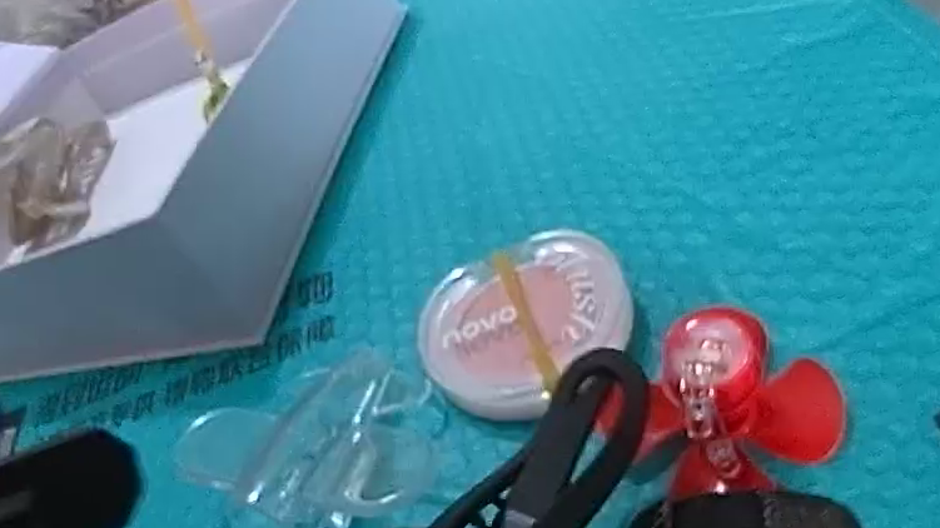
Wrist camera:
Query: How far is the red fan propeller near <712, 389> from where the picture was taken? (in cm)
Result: 13.8
